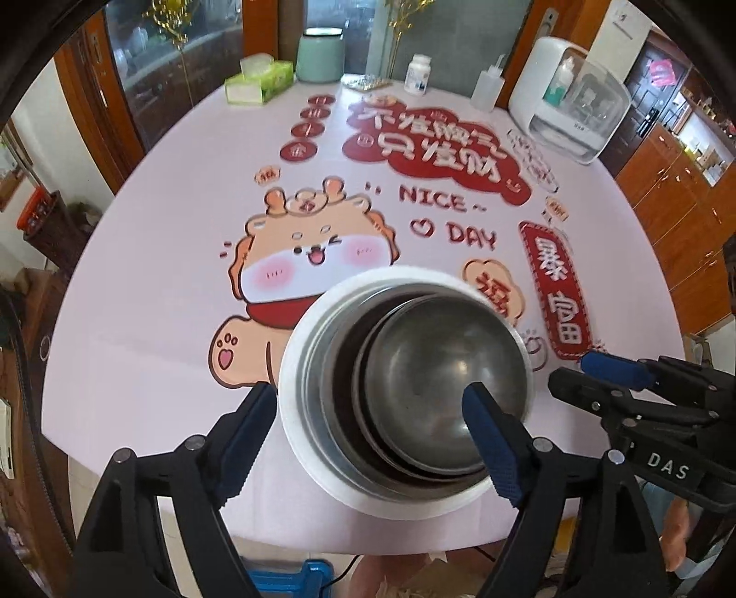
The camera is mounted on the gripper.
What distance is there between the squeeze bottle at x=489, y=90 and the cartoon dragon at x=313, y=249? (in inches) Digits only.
23.8
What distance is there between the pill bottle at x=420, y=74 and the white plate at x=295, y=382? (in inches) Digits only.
25.5
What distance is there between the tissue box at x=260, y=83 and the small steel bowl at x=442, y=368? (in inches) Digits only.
22.7
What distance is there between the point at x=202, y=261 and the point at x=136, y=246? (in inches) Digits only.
4.7
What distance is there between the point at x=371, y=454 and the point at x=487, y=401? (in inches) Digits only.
3.2
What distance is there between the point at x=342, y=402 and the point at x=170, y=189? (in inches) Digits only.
15.1
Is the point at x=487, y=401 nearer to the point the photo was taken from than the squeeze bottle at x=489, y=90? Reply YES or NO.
YES
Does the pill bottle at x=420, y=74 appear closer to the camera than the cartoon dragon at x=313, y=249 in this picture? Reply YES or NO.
NO
